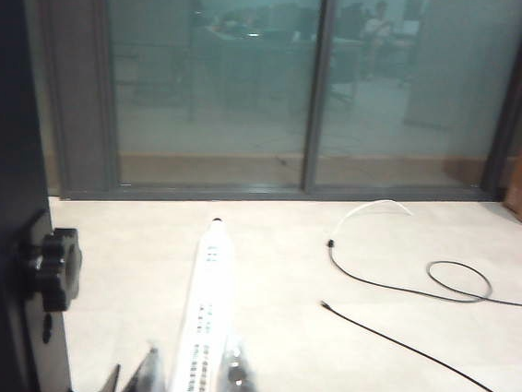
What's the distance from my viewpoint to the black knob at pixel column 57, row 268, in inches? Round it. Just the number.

4

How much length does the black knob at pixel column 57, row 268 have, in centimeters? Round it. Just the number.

2

